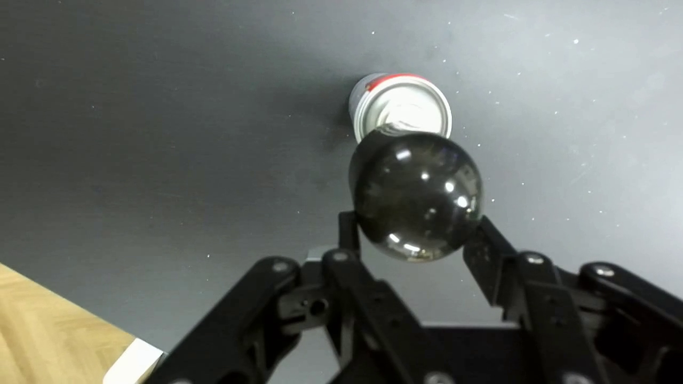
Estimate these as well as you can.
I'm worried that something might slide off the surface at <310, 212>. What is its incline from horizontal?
0 degrees
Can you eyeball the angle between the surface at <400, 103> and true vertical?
61 degrees
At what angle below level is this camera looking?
73 degrees
